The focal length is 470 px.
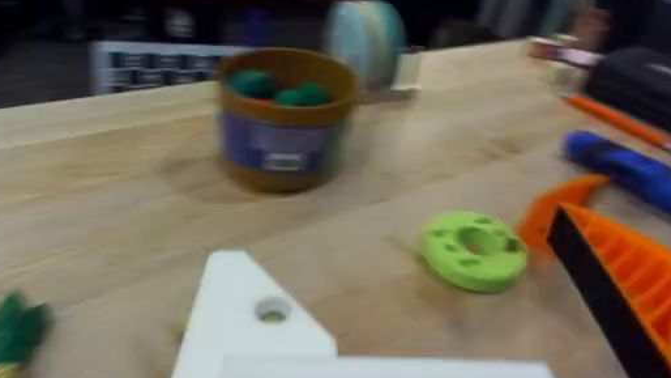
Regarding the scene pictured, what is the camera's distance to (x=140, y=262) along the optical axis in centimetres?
37.9

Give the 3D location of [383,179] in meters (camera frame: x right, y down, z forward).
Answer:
(0.052, -0.010, 0.516)

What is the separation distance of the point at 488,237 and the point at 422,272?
0.075m

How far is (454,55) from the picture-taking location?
0.883 metres

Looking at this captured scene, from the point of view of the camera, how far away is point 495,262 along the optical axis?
40.0 centimetres

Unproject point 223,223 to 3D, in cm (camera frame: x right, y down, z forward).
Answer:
(-10.1, 3.1, 42.9)

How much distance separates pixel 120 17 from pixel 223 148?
3465 mm

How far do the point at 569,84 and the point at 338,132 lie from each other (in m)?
0.572

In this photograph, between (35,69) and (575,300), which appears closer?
(575,300)

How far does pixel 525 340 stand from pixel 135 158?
0.402 meters

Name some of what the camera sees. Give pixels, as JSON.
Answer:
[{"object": "holder", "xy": [263, 326]}]

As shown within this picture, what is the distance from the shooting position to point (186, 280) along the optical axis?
0.370m

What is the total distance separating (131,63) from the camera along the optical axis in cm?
159.1

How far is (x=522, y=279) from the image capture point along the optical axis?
0.415 m

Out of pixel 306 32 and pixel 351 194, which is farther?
pixel 306 32

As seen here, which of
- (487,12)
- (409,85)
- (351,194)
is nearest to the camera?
(351,194)

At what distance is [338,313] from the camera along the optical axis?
0.361 meters

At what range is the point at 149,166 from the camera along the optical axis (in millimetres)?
484
